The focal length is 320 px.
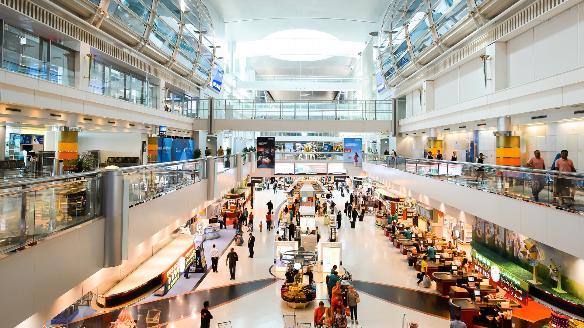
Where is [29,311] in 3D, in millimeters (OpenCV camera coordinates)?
(-2877, 1618, 3477)

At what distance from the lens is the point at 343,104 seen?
1062 inches

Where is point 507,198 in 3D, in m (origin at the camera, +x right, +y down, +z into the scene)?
(5.29, 0.84, 7.78)

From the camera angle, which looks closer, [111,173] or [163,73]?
[111,173]

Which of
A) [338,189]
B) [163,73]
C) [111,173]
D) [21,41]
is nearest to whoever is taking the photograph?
[111,173]

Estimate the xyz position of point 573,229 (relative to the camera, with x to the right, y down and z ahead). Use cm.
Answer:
(509, 119, 573)

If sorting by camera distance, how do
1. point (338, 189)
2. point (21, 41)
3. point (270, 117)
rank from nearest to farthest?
point (21, 41), point (270, 117), point (338, 189)

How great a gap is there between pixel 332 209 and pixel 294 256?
46.7 ft

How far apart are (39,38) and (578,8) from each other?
17.7m

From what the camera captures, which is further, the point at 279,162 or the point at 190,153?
the point at 279,162

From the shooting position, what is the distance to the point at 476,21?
13.6 meters

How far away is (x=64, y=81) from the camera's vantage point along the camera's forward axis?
11875mm

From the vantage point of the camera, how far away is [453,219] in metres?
17.4

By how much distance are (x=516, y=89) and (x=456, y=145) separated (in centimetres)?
790

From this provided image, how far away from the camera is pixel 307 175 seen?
28016mm

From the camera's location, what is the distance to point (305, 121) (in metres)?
26.2

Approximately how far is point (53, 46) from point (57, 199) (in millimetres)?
11158

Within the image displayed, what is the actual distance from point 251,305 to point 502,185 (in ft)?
28.1

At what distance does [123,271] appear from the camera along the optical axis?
30.2ft

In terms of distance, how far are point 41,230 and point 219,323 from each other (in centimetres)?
656

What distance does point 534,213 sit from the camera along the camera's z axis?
679cm

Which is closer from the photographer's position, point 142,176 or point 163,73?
point 142,176

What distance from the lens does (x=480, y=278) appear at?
12281 millimetres
